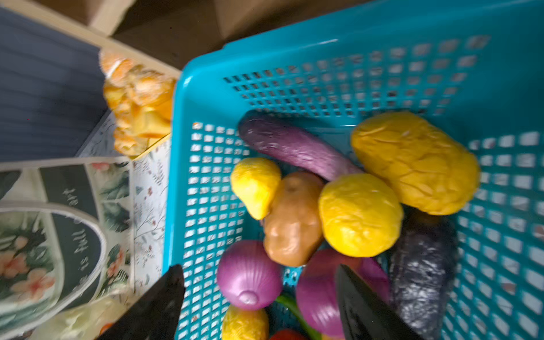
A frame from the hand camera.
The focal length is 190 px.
nearer the camera? the surface at (332, 226) or the surface at (122, 184)
Tell me briefly. Closer: the surface at (332, 226)
Give me the depth of the surface at (369, 252). Tell me briefly. 5.5 inches or so.
Estimate the real-world distance between the surface at (89, 261) and the surface at (369, 252). Tell me briefly. Best guess: 17.1 inches.
How much farther off is the surface at (113, 274) than the surface at (201, 319)? Tell me briefly. Something like 6.1 inches.
which one is more distant the surface at (466, 298) or the surface at (89, 261)
Tell me briefly. The surface at (89, 261), it's more distant.
What's the distance between the surface at (201, 319) and the surface at (122, 184)? Tell me briefly. Looks like 13.2 inches.
